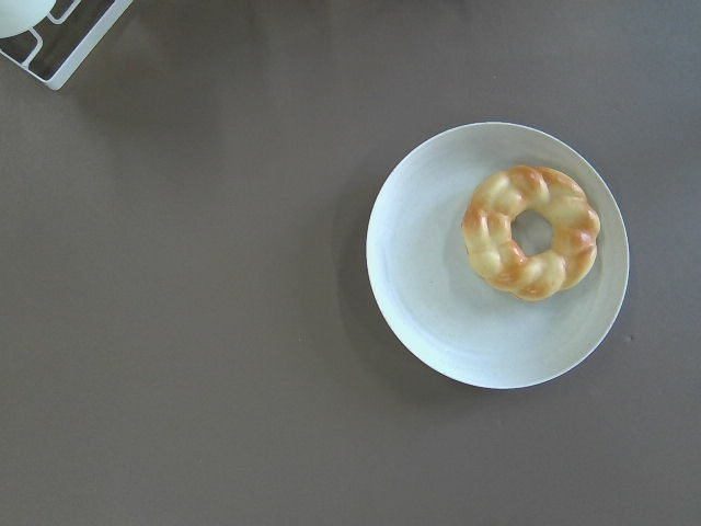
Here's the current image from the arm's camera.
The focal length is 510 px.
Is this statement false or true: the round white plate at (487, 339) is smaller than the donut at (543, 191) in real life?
false
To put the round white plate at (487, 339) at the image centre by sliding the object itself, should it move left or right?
left
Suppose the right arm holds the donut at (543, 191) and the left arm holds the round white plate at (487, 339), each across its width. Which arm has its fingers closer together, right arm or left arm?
right arm
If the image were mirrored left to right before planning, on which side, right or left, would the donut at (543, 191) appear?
left
